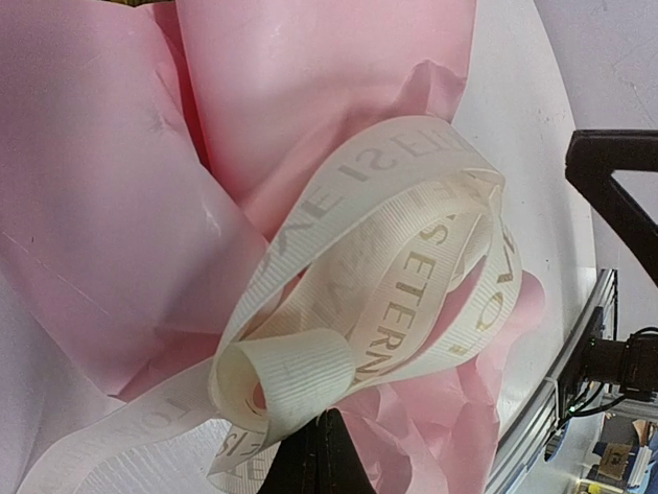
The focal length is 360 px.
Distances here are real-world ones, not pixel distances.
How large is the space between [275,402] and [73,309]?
0.164ft

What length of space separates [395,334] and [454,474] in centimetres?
13.8

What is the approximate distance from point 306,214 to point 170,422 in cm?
7.1

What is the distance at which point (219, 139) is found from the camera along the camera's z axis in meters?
0.072

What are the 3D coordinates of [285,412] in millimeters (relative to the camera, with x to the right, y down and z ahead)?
(-8, 31, 62)

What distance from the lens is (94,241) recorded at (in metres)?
0.062

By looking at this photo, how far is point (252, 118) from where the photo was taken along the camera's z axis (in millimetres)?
71

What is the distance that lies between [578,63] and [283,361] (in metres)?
0.608

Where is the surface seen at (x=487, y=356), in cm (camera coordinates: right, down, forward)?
(9.1, 6.3, 18.6)

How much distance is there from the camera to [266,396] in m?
0.061

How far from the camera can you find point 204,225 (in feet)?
0.225

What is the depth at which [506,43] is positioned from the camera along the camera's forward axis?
0.311 m

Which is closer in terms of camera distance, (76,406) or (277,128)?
(277,128)

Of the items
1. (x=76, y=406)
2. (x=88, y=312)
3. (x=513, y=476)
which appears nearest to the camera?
(x=88, y=312)

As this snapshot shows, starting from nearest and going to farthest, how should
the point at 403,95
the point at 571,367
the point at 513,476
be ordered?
the point at 403,95 → the point at 513,476 → the point at 571,367

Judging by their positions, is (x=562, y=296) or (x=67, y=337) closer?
(x=67, y=337)

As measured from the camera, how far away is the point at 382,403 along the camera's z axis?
0.111m

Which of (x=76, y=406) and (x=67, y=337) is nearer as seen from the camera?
(x=67, y=337)

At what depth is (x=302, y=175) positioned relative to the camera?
0.083m

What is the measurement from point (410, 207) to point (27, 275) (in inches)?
3.47

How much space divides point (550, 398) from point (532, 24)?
0.488 meters

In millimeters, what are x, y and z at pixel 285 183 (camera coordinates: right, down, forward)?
(-10, -15, 82)

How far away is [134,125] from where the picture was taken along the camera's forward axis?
0.060 meters
